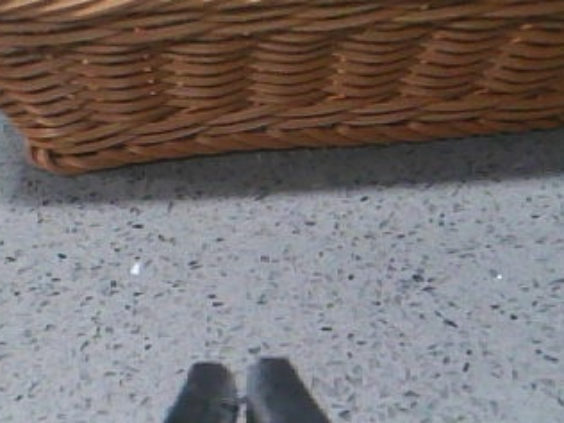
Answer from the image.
How far is the brown wicker basket at column 322, row 38 away from pixel column 363, row 320? Reply in plain English. -> Roughly 0.069 metres in a straight line.
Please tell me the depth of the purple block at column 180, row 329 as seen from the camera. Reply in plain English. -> I can't tell, because I don't see any purple block.
